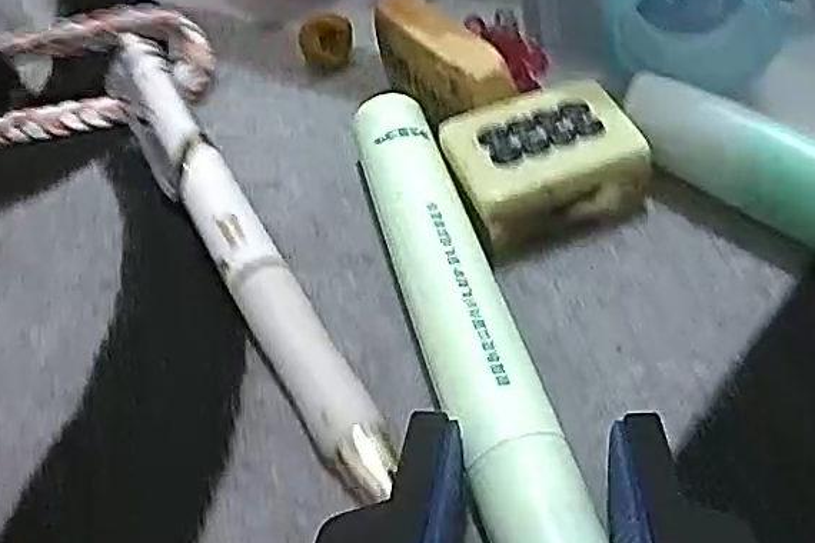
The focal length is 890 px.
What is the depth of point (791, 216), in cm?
15.4
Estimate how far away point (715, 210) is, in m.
0.170
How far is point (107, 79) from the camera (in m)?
0.209
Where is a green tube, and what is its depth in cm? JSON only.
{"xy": [478, 336], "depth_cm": 13.5}
